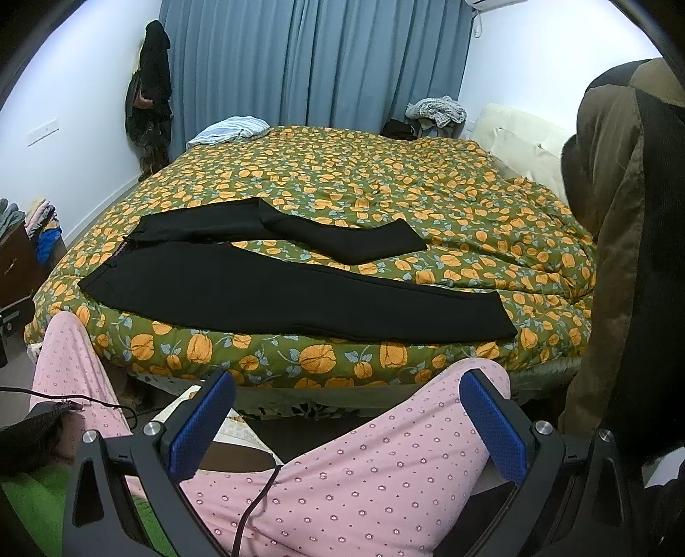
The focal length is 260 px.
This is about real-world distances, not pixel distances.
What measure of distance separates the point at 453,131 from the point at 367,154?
1449 mm

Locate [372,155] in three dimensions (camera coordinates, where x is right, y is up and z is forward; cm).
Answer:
(13.7, 72.6, 123.3)

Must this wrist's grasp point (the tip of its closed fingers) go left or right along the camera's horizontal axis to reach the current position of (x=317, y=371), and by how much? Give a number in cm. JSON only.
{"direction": "left", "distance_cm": 4.5}

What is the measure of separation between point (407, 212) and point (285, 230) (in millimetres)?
382

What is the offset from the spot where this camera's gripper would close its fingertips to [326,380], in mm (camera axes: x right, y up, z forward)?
(-32, -95, 263)

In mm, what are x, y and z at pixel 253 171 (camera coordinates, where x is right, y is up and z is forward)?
(-361, 480, 898)

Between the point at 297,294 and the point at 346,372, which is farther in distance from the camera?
the point at 297,294

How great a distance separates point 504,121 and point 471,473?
66.99 inches

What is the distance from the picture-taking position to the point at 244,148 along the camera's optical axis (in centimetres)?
118.2

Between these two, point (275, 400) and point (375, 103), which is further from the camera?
point (375, 103)

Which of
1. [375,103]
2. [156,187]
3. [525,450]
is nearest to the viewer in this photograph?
[525,450]

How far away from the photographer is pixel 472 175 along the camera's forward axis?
0.98 metres

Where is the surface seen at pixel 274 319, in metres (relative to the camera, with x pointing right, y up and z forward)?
(-0.112, -0.038, 0.398)

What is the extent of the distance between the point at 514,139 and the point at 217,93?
102.05 inches

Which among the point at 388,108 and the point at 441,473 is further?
the point at 388,108

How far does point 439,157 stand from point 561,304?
106.5 centimetres

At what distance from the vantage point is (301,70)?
5.762 feet

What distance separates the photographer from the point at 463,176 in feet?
3.33

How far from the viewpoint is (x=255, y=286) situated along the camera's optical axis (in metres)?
0.45

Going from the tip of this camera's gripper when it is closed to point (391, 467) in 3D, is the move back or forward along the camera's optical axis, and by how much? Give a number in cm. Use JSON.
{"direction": "forward", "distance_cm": 7.1}

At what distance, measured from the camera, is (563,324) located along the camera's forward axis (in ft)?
1.54

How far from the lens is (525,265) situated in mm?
633

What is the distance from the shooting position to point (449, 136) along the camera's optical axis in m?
2.08

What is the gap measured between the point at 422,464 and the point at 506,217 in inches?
33.70

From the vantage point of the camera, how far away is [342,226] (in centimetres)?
66.8

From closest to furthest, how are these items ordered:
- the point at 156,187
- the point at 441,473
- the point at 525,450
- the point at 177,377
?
the point at 525,450
the point at 441,473
the point at 177,377
the point at 156,187

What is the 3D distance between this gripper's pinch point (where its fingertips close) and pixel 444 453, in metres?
0.17
